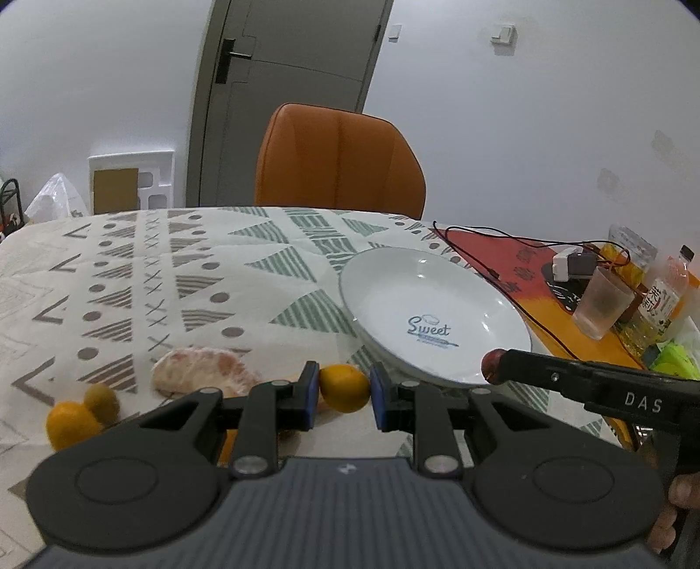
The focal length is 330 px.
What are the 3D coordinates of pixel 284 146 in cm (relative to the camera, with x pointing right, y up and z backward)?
(-13.0, 30.6, -62.8)

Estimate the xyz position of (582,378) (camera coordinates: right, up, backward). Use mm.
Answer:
(108, -39, -116)

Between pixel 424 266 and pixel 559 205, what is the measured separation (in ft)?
2.173

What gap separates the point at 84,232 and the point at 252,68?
52.51 inches

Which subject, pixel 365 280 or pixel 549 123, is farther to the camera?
pixel 549 123

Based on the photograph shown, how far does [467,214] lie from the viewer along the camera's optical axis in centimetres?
108.2

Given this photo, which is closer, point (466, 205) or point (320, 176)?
point (320, 176)

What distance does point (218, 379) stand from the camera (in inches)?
8.05

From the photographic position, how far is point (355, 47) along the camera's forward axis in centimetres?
134.1

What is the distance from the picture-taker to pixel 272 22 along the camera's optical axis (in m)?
1.108

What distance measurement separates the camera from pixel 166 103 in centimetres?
115.0

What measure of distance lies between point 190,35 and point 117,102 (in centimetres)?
45.2

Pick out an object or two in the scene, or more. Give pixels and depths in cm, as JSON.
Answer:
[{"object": "orange", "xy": [344, 388], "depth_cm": 13.2}]

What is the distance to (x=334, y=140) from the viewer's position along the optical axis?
735 mm

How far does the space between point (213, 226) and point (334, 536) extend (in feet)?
1.349

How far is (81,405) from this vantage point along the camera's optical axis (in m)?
0.136

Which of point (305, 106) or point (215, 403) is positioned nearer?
point (215, 403)

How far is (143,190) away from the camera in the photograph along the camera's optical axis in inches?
51.38
